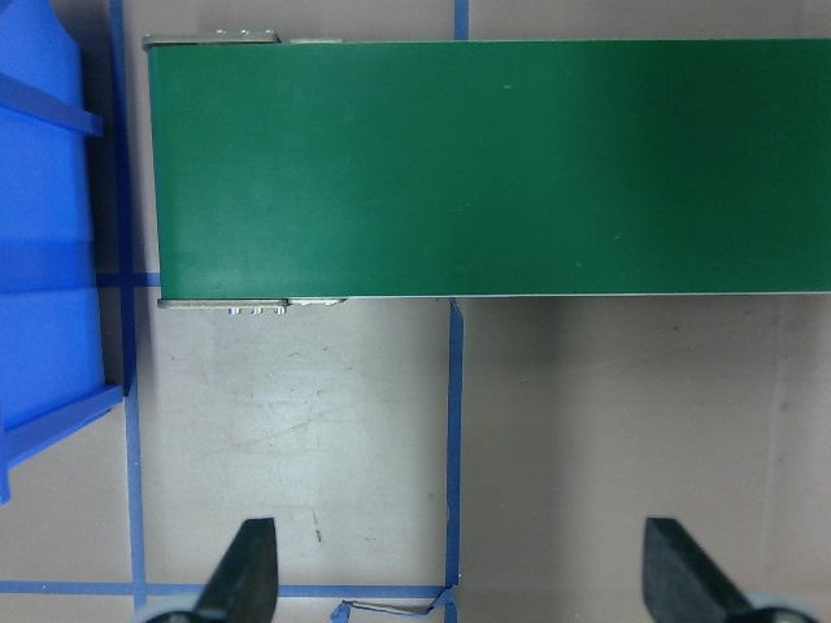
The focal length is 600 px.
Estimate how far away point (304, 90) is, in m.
0.358
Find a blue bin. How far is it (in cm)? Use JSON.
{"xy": [53, 390], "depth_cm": 37.7}
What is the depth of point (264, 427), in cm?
45.1
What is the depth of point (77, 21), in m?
0.417
